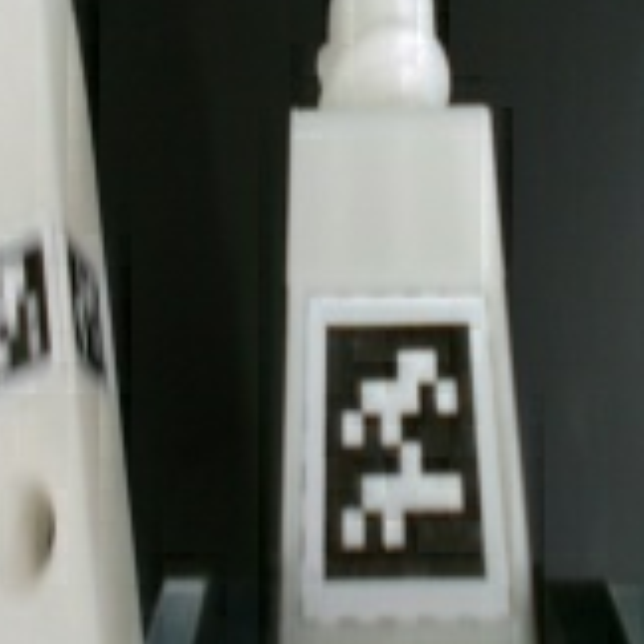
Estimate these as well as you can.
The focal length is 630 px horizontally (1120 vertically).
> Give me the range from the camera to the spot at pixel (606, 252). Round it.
0.18 meters.
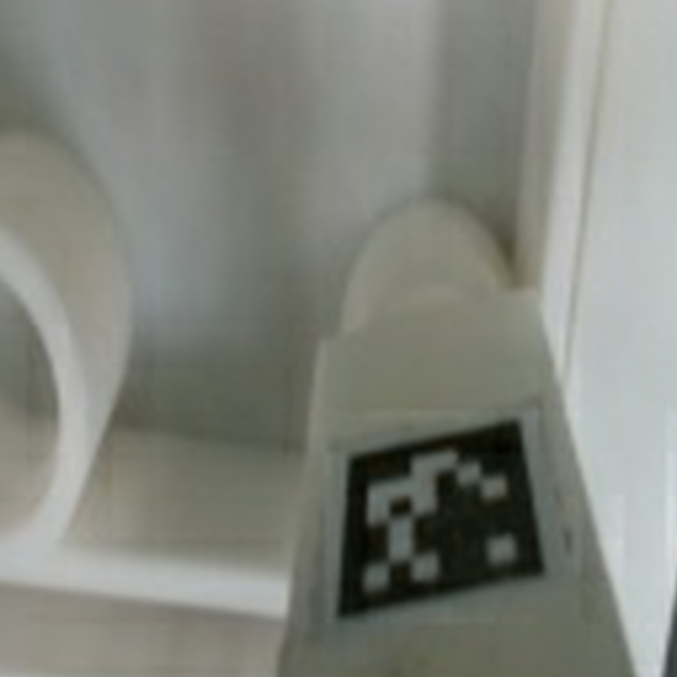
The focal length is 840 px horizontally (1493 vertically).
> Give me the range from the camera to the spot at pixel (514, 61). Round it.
0.14 meters.
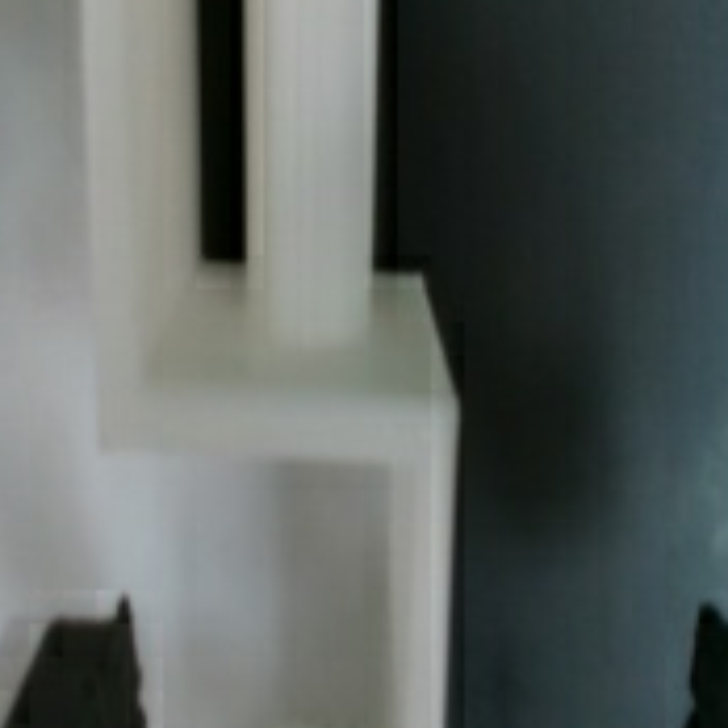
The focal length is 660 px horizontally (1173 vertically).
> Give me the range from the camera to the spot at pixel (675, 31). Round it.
0.09 meters.
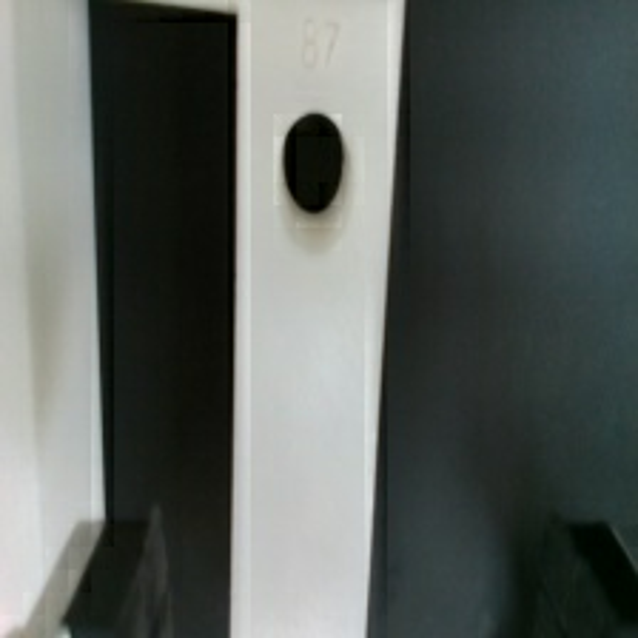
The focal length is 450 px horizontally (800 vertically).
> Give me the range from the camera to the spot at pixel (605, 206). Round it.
0.12 meters.
